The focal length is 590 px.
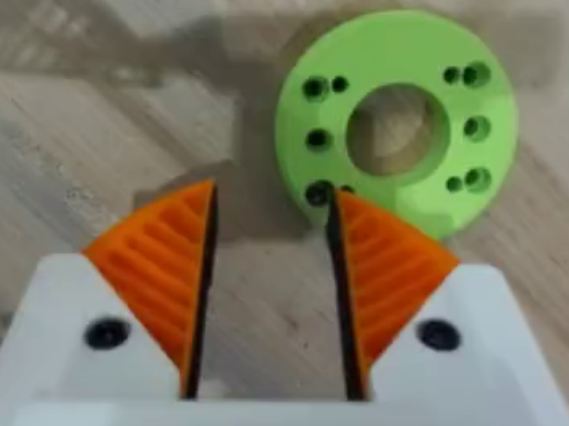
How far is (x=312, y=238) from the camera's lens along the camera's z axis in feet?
0.778

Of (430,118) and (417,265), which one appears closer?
(417,265)

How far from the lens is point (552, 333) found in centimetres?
25.4

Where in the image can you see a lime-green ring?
(398, 120)

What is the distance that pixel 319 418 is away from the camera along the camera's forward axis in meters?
0.111

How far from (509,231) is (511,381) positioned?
0.125 m

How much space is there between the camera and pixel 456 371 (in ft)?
0.425

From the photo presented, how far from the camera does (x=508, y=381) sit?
5.03 inches

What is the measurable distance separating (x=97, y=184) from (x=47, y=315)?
0.094 meters

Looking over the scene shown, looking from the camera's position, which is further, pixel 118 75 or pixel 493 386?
pixel 118 75

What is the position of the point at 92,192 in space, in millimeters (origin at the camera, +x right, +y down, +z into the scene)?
(-74, -8, 225)

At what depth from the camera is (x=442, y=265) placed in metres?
0.165

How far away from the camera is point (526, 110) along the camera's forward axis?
230 mm

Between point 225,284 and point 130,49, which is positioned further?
point 225,284

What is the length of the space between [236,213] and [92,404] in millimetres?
123

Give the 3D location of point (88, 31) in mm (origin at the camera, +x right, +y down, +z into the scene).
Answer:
(-72, -67, 211)

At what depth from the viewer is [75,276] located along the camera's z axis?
152 millimetres

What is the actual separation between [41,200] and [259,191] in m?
0.084
